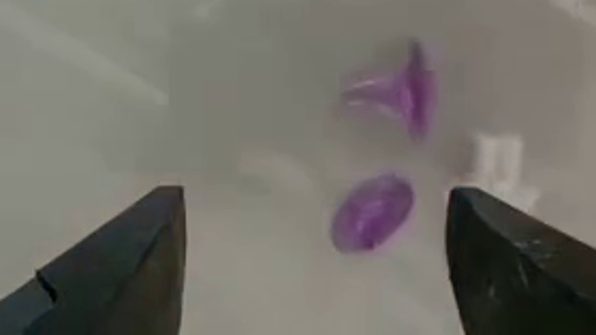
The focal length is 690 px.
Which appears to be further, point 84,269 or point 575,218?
point 575,218

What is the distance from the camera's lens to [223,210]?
18.6 centimetres

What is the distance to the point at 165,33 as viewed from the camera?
0.175 meters

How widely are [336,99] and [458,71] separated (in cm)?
3.1

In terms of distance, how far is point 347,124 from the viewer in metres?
0.177

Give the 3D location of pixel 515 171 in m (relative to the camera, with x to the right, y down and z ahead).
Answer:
(0.054, 0.001, 0.176)

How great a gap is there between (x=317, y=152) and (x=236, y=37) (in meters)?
0.036

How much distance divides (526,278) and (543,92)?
9.7 centimetres

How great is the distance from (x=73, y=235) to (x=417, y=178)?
0.310 ft

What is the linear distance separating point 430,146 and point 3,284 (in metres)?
0.125

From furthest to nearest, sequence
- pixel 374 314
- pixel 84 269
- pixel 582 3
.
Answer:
pixel 374 314, pixel 582 3, pixel 84 269

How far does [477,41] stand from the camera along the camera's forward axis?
17.0 centimetres

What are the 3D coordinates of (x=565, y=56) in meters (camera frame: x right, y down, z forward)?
(0.065, -0.027, 0.169)

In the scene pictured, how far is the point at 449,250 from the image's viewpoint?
11.1 centimetres

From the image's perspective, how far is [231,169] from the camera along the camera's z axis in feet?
0.600

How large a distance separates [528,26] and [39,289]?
0.442ft

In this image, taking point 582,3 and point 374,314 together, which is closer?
point 582,3

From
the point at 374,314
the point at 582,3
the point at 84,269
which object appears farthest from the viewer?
the point at 374,314

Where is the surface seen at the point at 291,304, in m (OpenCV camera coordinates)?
(-0.002, 0.036, 0.192)

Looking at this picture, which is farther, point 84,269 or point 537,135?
point 537,135

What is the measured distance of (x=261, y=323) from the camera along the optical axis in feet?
0.636

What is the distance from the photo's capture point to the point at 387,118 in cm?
17.6

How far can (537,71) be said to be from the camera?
171mm
